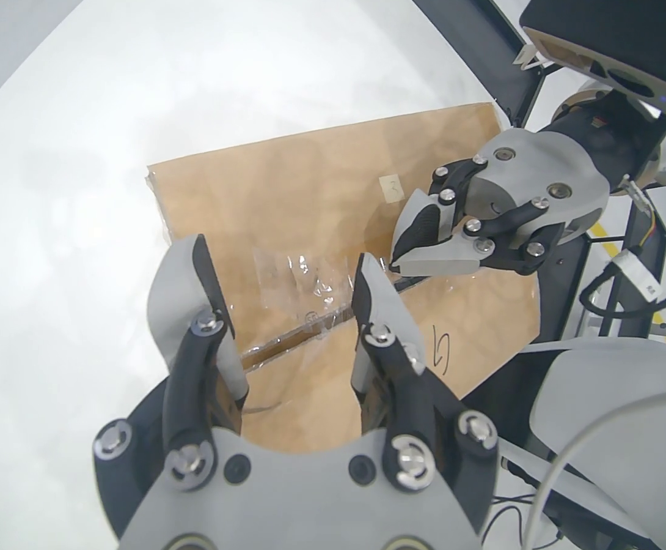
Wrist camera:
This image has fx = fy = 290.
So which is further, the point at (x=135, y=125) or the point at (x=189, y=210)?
the point at (x=135, y=125)
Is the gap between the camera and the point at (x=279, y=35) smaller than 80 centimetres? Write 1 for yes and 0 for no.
1
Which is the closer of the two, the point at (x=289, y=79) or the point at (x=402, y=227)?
the point at (x=402, y=227)
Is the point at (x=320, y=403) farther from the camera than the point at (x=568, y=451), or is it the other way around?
the point at (x=568, y=451)
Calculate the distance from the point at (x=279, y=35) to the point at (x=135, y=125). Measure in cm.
21.4 centimetres
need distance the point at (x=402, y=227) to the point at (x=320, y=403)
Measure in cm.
12.0 centimetres
